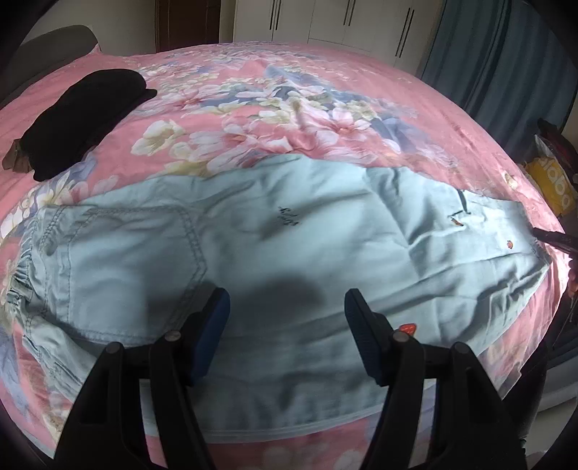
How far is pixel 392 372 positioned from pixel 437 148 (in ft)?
1.299

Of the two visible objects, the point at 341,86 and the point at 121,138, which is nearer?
the point at 121,138

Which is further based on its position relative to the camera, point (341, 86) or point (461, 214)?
point (341, 86)

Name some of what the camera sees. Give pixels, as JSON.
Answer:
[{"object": "dark black folded garment", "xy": [83, 119]}, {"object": "yellow bag", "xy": [549, 184]}]

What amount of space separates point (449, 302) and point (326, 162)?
0.546 ft

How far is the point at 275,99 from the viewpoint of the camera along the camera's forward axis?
30.6 centimetres

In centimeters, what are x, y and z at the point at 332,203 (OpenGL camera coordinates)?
(3.5, 2.8, -17.9)

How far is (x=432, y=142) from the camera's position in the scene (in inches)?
12.61

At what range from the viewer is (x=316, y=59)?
0.582 meters

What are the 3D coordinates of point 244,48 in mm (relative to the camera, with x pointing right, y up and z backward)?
(-194, 796, -672)

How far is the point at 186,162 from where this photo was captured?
0.681 feet

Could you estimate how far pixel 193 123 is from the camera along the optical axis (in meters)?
0.250

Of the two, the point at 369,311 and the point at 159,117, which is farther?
the point at 159,117

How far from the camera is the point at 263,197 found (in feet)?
0.570

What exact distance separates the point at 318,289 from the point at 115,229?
6.46 inches

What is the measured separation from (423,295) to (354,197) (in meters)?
0.101

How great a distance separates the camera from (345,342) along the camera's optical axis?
118mm

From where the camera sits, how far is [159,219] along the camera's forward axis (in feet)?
0.492
